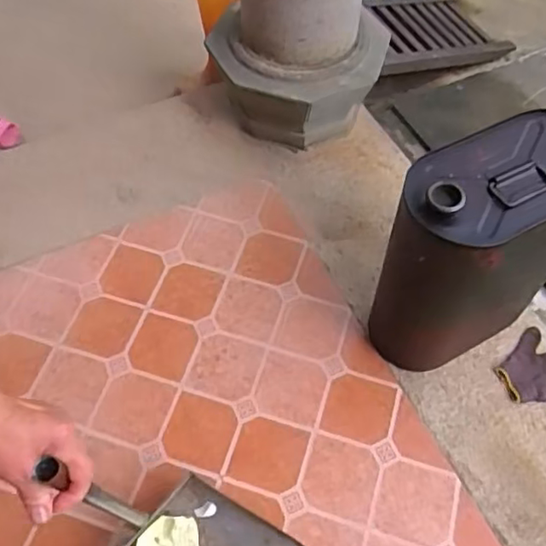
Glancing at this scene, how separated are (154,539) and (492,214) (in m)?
0.78

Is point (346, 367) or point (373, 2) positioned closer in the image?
point (346, 367)

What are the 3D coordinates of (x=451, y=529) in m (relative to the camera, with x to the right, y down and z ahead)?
(0.325, 0.464, 1.131)

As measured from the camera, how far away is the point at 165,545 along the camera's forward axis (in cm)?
107.2

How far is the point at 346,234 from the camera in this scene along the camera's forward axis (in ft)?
4.82

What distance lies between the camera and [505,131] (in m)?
1.03

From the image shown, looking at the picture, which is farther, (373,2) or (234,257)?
(373,2)

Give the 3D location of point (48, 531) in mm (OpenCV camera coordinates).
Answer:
(-394, 451, 1102)

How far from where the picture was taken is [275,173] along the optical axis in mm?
1602

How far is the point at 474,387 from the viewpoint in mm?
1280

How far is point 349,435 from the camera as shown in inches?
48.06

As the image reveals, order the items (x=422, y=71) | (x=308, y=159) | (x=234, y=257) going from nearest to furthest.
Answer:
(x=234, y=257)
(x=308, y=159)
(x=422, y=71)

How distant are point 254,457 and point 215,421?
4.06 inches

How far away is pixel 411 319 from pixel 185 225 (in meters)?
0.57

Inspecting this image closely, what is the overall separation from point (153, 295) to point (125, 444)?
12.80 inches

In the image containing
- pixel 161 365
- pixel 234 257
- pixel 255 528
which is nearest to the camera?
pixel 255 528

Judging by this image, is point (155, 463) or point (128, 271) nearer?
point (155, 463)

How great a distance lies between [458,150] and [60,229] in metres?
0.93

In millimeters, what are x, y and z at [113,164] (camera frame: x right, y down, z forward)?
(-424, -289, 1627)

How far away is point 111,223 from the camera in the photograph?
1.45m

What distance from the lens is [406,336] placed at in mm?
1271

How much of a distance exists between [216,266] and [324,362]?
0.33 meters

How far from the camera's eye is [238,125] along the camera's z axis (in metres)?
1.64
